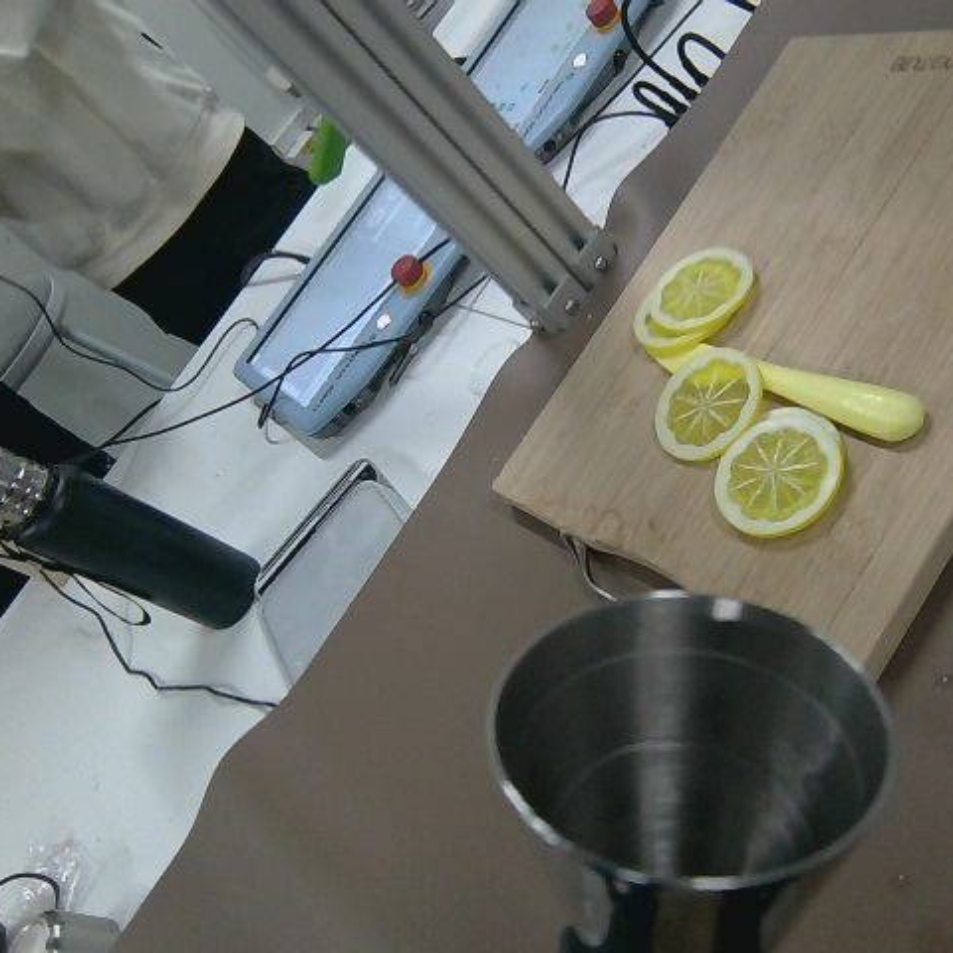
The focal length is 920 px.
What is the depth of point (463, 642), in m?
0.485
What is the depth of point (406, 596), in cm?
52.8
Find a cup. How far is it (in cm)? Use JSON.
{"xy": [719, 723], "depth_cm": 18.3}
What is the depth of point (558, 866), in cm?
14.9
